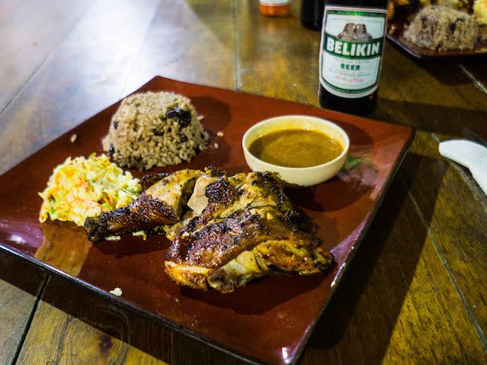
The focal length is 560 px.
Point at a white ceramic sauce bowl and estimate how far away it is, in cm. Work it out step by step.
Position in the image: (297, 172)
Edge pixels: (242, 143), (346, 155)
Apparent size = √((346 − 242)² + (155 − 143)²) = 105 px
Real size ≈ 8.2 cm
Distance = focal length × real size ÷ apparent size = 560 × 8.2 ÷ 105 = 43.7 cm
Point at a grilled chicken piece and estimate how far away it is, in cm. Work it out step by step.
Position in the image: (221, 228)
Edge pixels: (89, 219), (332, 256)
Apparent size = √((332 − 89)² + (256 − 219)²) = 246 px
Real size ≈ 15.9 cm
Distance = focal length × real size ÷ apparent size = 560 × 15.9 ÷ 246 = 36.2 cm
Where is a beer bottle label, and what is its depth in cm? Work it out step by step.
Position in the image: (352, 50)
Edge pixels: (346, 97), (356, 7)
Apparent size = √((356 − 346)² + (97 − 7)²) = 91 px
Real size ≈ 8.0 cm
Distance = focal length × real size ÷ apparent size = 560 × 8.0 ÷ 91 = 49.2 cm
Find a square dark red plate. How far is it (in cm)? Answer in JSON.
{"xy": [138, 263], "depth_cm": 37.9}
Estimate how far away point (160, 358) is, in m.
0.33
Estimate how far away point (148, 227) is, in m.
0.40
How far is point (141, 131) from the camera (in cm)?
48.5
